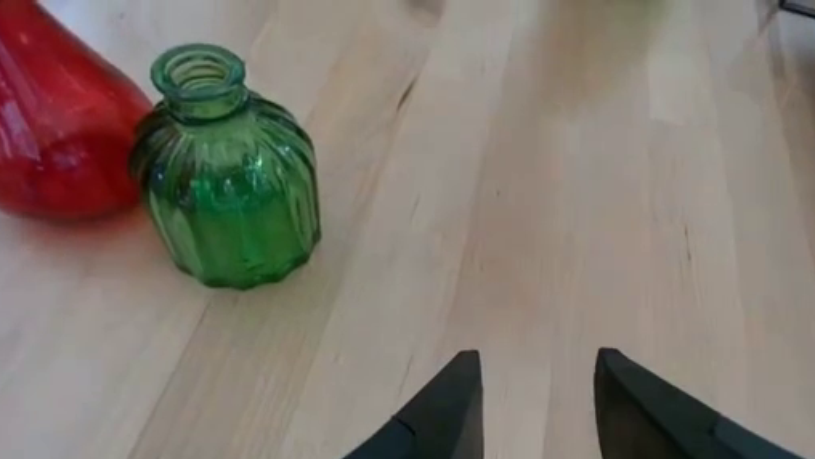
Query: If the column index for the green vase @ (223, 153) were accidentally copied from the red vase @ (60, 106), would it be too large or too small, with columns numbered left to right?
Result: Too small
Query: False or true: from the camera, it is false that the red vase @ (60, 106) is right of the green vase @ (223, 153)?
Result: True
